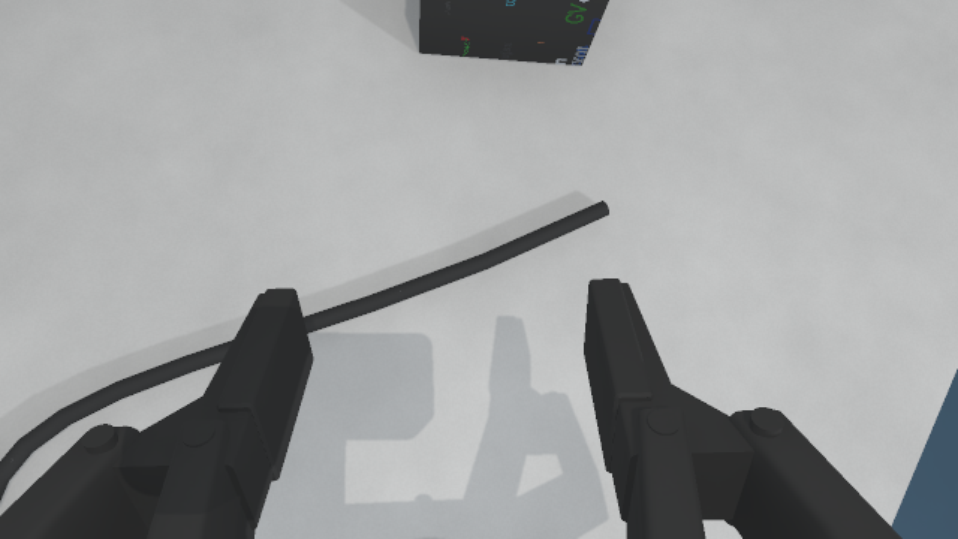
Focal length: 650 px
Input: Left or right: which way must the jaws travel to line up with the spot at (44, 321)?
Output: Left.
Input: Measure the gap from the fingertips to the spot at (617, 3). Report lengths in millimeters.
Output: About 193 millimeters.
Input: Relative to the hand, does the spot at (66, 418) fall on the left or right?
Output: Left.
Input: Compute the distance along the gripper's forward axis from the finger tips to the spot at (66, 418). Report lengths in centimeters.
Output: About 3.3 centimeters.
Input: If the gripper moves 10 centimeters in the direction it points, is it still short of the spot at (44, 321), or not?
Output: No.
